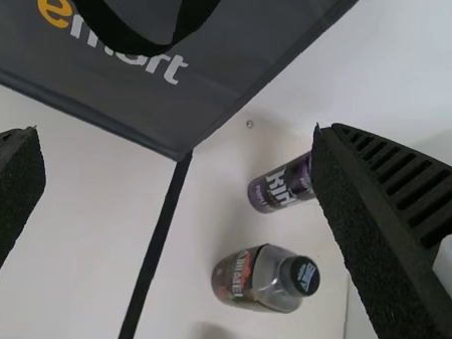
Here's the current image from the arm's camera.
required jaw opening for the bottle at [266, 278]: 6.8 centimeters.
measured depth of the bottle at [266, 278]: 41.9 centimeters.
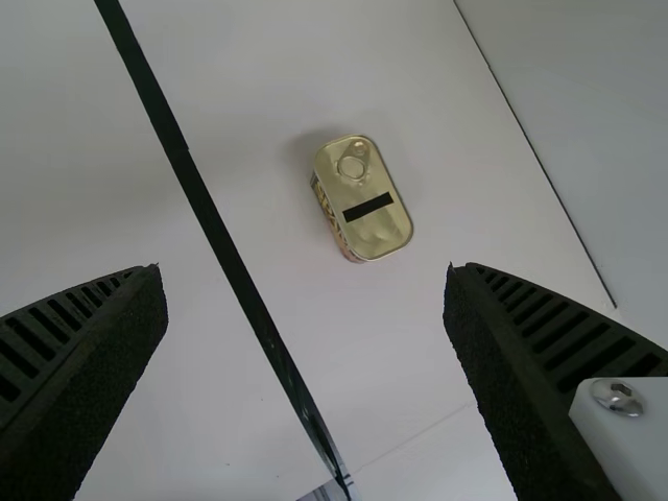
required jaw opening for the tin at [367, 216]: 6.1 centimeters.
measured depth of the tin at [367, 216]: 32.6 centimeters.
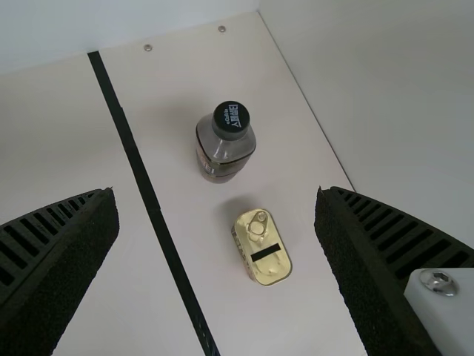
required jaw opening for the can at [267, 261]: 5.8 centimeters.
measured depth of the bottle at [226, 144]: 32.6 centimeters.
